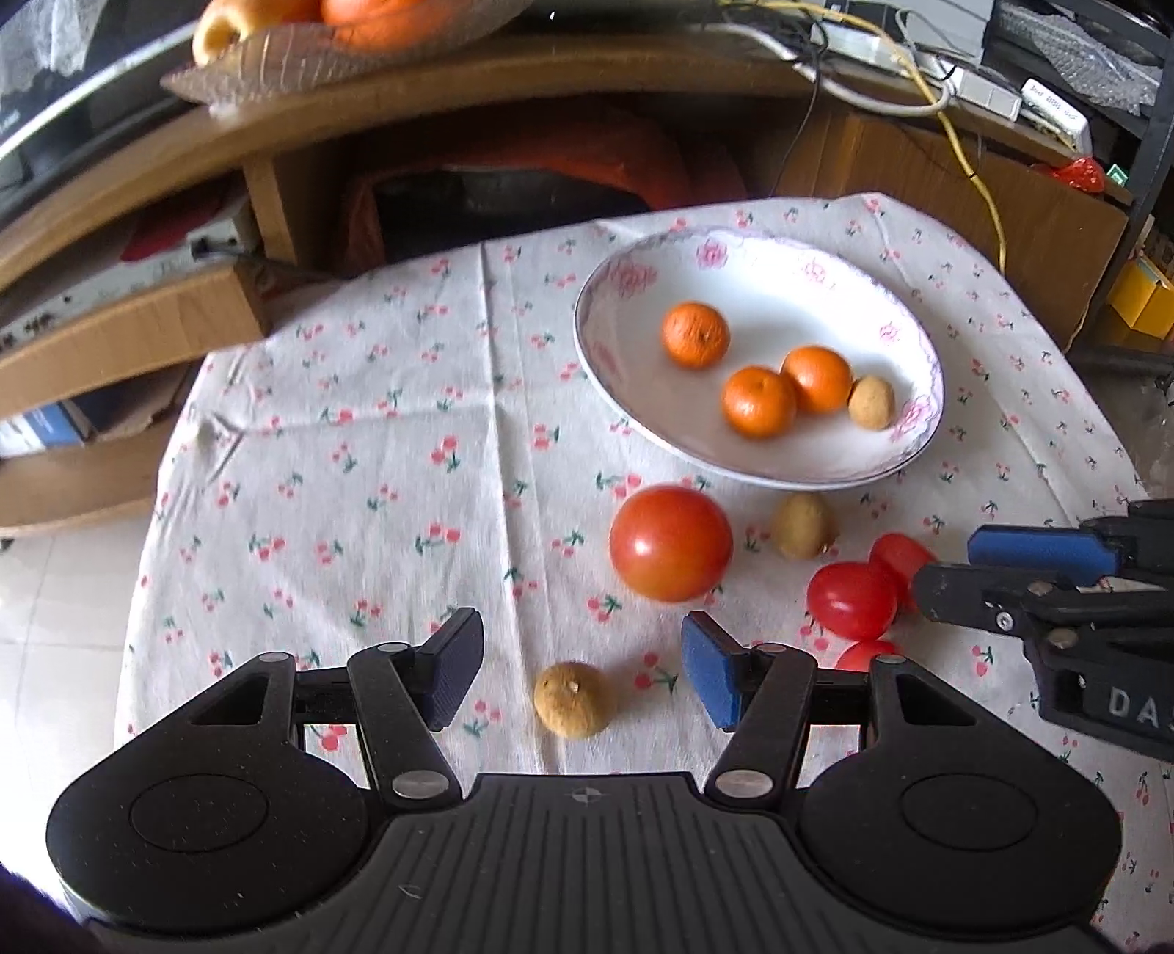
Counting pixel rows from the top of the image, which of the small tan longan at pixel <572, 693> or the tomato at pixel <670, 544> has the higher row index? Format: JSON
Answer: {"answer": "the small tan longan"}
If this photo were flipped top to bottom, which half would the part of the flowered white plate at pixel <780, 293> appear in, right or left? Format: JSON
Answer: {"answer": "right"}
